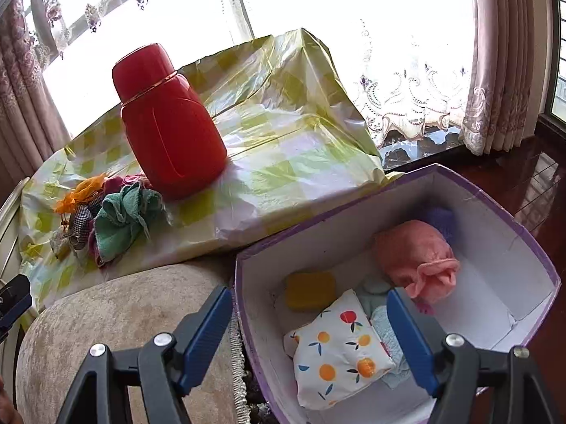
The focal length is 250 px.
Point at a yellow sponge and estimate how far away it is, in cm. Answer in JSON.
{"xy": [311, 290], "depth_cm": 32.8}
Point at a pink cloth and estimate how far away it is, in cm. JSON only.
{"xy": [418, 256], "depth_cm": 28.3}
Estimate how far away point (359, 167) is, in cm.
29.4
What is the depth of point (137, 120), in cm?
24.9
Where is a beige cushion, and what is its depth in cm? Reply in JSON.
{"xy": [123, 337], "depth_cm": 15.0}
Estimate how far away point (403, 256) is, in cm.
30.4
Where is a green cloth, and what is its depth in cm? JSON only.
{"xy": [123, 219], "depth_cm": 27.4}
